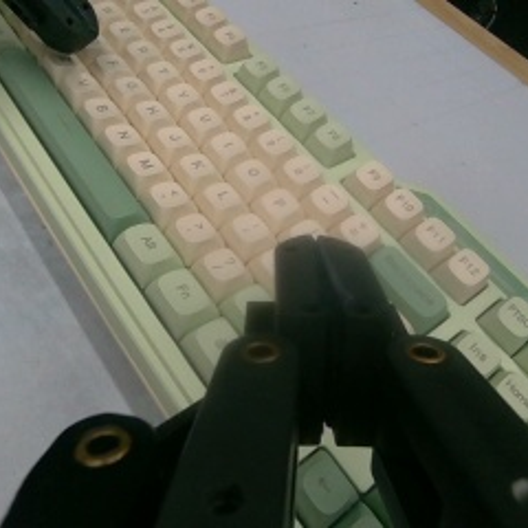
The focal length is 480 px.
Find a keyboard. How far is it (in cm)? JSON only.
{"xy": [185, 161], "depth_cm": 20.0}
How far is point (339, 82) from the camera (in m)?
0.328
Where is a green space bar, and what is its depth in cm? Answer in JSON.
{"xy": [100, 190], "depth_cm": 18.2}
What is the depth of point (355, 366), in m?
0.080
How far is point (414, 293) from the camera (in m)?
0.181
